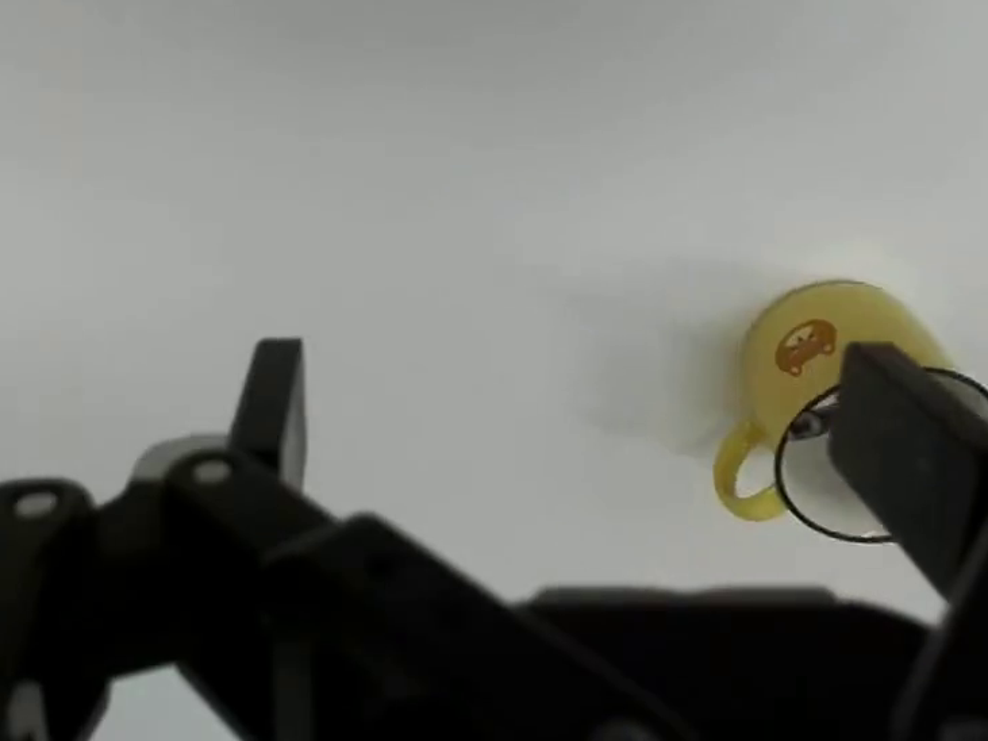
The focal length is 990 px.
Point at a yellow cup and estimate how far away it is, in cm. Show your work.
Pixel: (833, 313)
Edge pixels: (714, 463), (899, 303)
Apparent span = √((899 - 714)² + (463 - 303)²) = 245 px
Actual span ≈ 11.9 cm
Distance from the camera = focal length · actual span / apparent span = 990 · 11.9 / 245 = 48.1 cm
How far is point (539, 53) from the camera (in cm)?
44.0
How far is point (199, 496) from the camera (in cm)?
11.0
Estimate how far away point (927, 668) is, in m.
0.08
